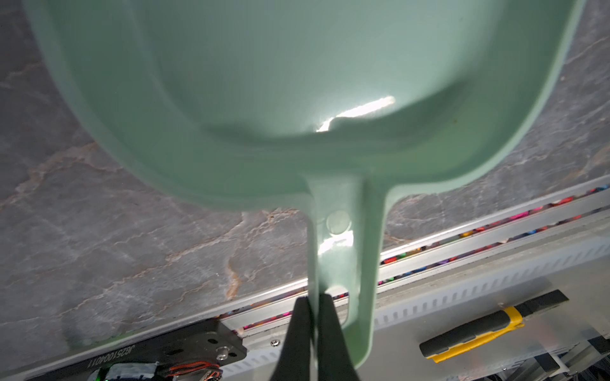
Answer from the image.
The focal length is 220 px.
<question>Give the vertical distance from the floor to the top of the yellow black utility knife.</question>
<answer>0.017 metres.</answer>
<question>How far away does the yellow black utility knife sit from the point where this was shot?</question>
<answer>0.270 metres.</answer>
